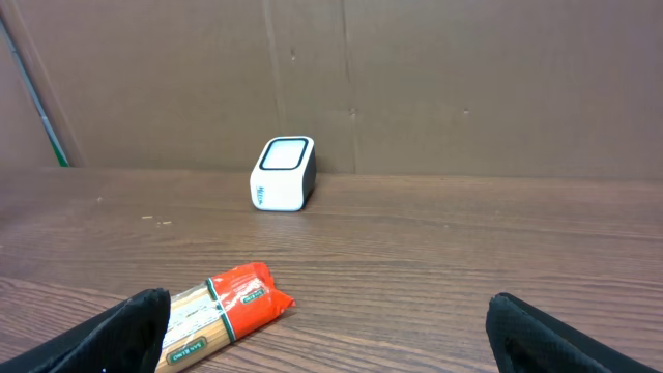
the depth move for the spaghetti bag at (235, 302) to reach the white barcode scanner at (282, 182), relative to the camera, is farther
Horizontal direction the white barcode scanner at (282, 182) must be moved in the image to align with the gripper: right.
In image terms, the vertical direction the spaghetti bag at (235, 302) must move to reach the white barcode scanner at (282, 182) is up.
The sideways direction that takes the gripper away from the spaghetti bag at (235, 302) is right.
